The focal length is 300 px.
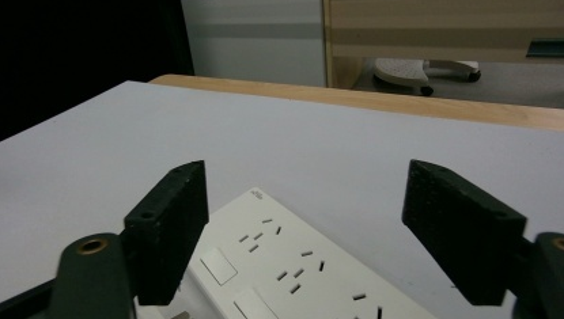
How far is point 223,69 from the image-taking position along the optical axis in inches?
66.95

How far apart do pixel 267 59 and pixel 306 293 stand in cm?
152.1

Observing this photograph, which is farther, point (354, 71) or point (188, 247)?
point (354, 71)

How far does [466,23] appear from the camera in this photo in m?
1.17

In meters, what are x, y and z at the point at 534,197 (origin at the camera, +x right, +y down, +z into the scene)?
(0.211, 0.032, 0.246)

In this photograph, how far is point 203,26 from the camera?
1589 mm

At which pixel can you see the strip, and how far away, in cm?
[277, 266], 19.7 cm

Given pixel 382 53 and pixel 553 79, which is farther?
pixel 553 79

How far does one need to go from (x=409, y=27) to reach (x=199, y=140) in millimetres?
1207

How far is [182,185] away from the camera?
0.270 feet

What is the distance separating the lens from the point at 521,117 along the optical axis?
37.0 cm

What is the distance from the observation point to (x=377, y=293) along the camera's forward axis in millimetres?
175

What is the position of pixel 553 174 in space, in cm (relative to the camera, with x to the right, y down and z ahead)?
(24.3, 1.3, 26.5)

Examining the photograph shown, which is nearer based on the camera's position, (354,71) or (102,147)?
(102,147)

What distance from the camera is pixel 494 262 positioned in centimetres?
6.9

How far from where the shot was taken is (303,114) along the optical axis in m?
0.41

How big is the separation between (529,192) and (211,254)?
26.8 cm

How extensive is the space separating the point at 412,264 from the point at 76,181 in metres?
0.37
